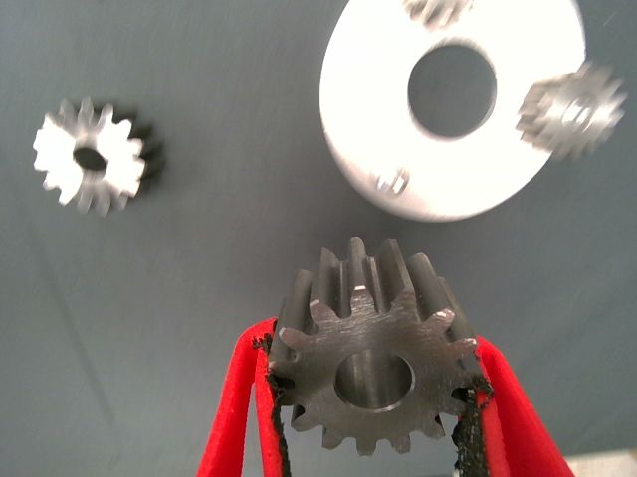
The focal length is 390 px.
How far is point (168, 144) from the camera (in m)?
0.21
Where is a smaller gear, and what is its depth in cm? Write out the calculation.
Pixel: (571, 111)
Edges: (558, 77), (589, 152)
Size in the image = √((589 − 558)² + (152 − 77)²) = 81 px
True size ≈ 4.1 cm
Distance from the camera = focal length × true size / size in the image = 390 × 4.1 / 81 = 19.7 cm
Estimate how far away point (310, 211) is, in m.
0.23
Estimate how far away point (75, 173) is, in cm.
18.6
